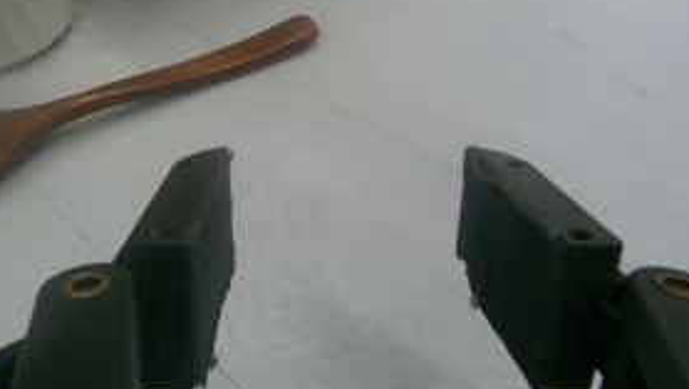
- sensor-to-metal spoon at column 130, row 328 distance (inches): Not visible.
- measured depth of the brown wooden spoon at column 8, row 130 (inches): 7.1
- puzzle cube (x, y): Not visible.
